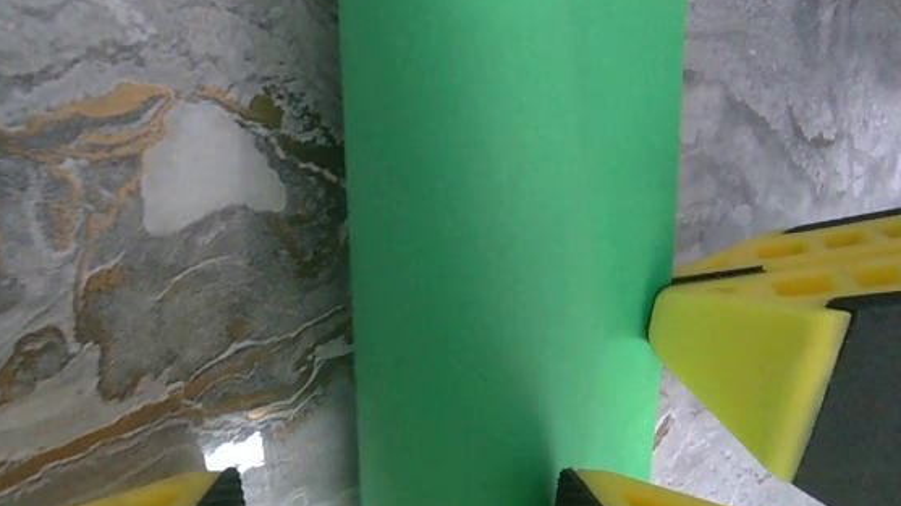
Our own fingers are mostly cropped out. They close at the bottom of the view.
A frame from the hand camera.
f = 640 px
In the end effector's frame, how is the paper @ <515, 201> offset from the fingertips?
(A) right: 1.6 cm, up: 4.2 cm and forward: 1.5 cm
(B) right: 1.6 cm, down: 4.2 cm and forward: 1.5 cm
(A) right: 1.6 cm, up: 4.2 cm and forward: 1.5 cm
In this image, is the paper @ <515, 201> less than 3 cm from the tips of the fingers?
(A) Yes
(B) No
(B) No
